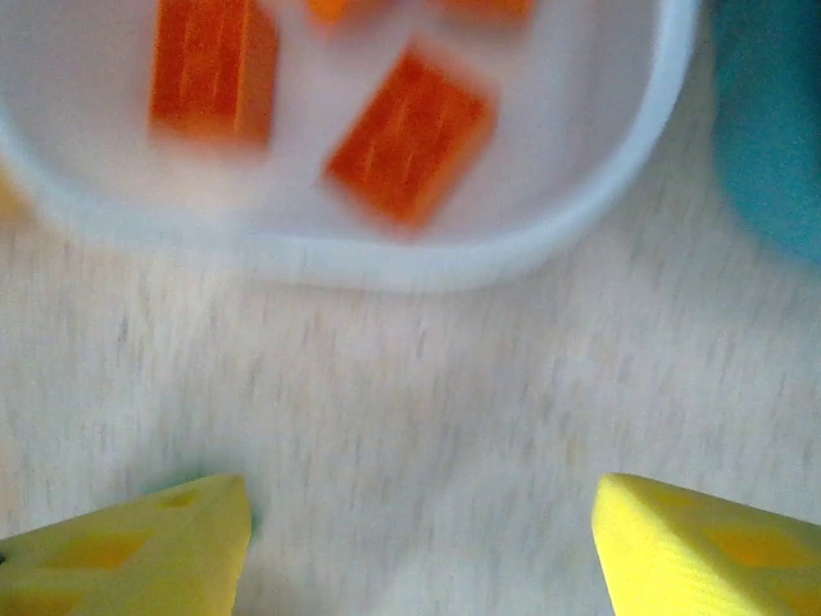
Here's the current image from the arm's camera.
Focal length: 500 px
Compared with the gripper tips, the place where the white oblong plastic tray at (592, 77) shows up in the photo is higher.
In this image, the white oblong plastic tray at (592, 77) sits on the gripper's right.
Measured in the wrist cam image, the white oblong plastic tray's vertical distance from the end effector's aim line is 6.9 cm up.
